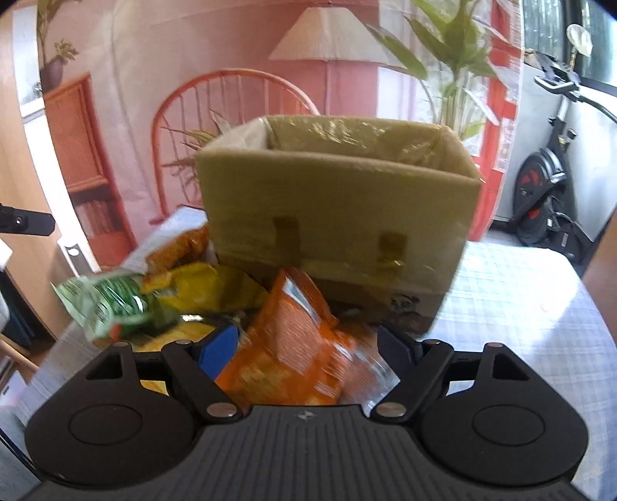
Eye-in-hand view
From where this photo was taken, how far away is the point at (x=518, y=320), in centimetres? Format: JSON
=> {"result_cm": 34.6}
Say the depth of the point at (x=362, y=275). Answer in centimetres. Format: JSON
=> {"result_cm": 31.2}
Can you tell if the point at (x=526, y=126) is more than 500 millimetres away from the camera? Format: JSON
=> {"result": true}
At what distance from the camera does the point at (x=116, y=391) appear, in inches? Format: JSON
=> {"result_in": 2.1}
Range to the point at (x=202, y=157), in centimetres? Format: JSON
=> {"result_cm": 28.9}
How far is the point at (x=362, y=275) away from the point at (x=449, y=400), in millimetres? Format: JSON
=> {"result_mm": 262}
